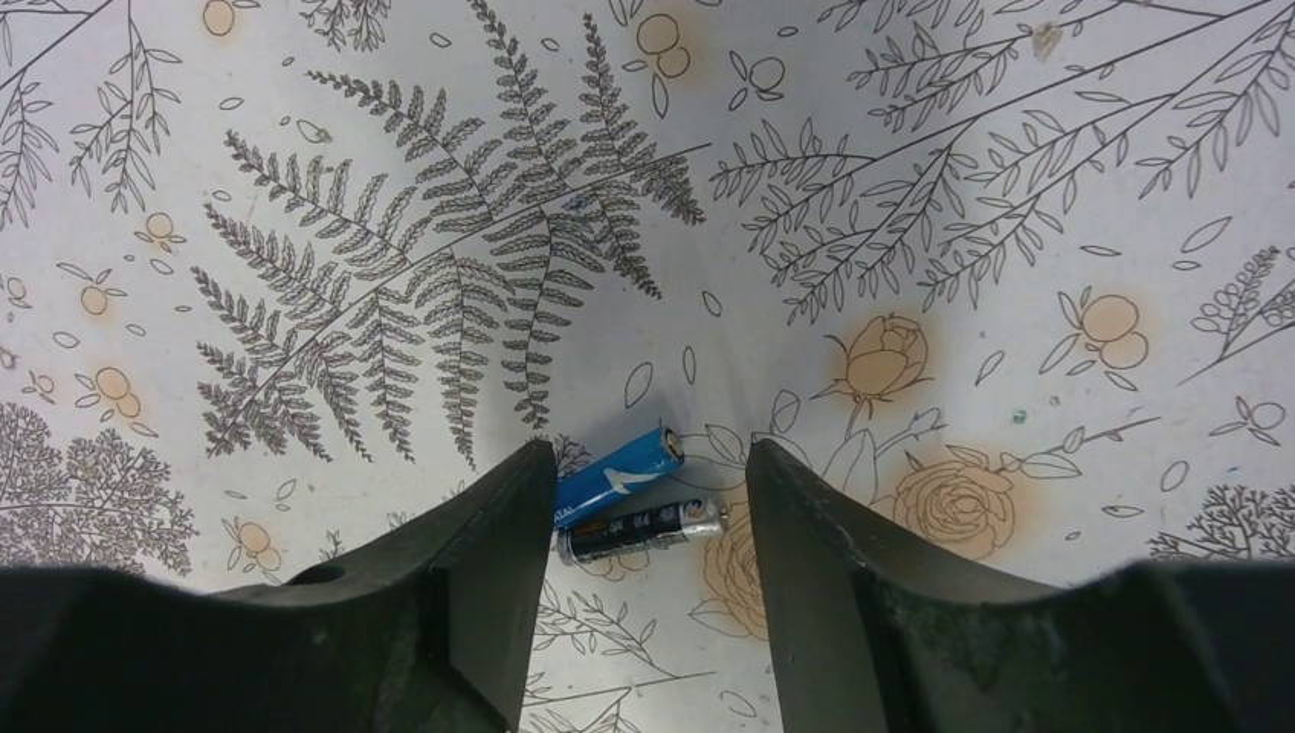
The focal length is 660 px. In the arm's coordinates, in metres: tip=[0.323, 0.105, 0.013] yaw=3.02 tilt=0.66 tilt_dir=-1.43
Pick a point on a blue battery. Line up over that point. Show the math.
Blue battery: pixel (617, 474)
Where the gripper would land: (653, 450)
Offset right in the image ≈ -0.009 m
Offset up in the image ≈ -0.006 m
Image right, in the arm's axes = (cos(yaw), sin(yaw)) = (cos(3.02), sin(3.02)) = (-0.993, 0.121)
Image up, in the arm's axes = (-sin(yaw), cos(yaw)) = (-0.121, -0.993)
Move = offset right × image right + offset up × image up = -0.009 × (-0.993, 0.121) + (-0.006) × (-0.121, -0.993) = (0.010, 0.005) m
Goal = tip + move = (0.323, 0.105) + (0.010, 0.005) = (0.333, 0.110) m
Distance to move = √(0.010² + 0.005²) = 0.011 m
Lined up already (within 0.02 m)? 0.011 < 0.02, so yes
